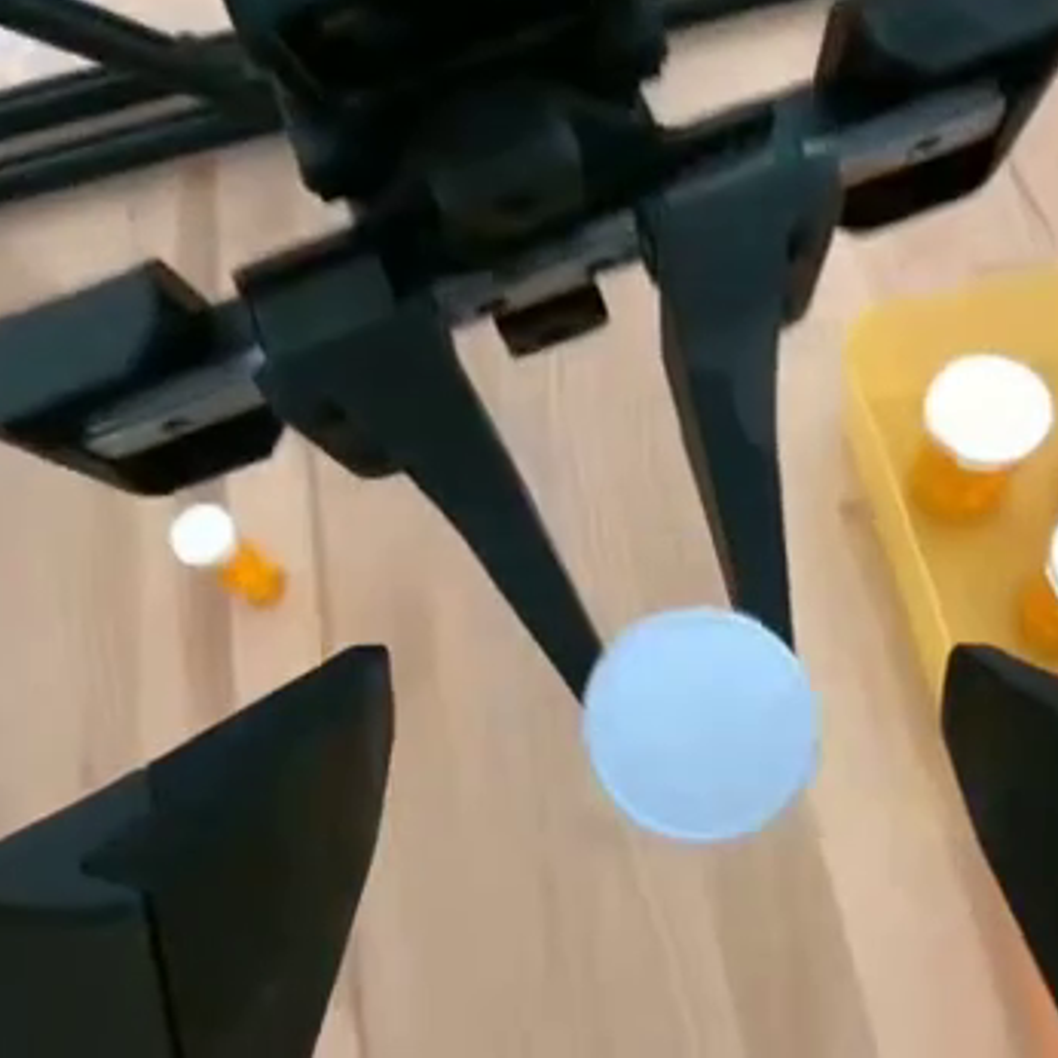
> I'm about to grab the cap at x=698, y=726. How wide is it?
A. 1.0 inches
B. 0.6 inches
A
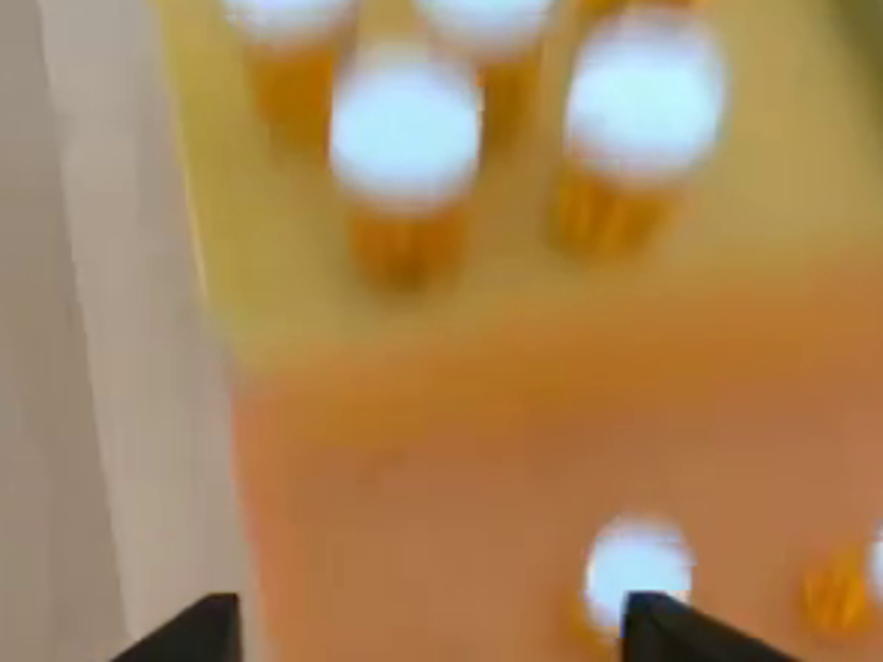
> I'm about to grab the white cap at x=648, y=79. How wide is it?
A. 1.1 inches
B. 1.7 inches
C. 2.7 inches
B
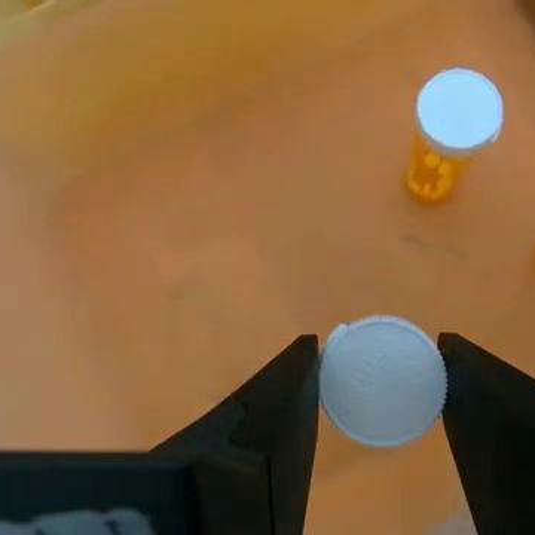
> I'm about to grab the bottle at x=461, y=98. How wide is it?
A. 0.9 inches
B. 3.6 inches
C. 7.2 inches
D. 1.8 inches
A
